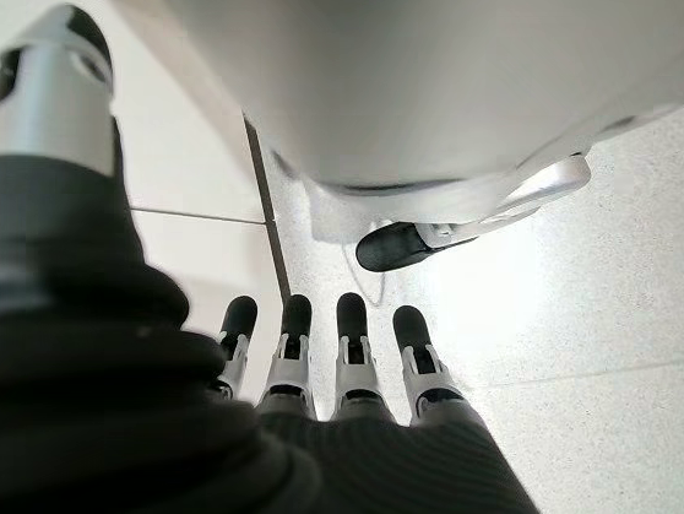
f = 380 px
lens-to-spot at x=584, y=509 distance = 56.5 cm
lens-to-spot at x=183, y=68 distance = 40.9 cm
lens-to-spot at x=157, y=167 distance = 33.2 cm
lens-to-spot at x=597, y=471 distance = 56.2 cm
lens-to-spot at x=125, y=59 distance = 32.0 cm
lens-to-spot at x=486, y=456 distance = 7.5 cm
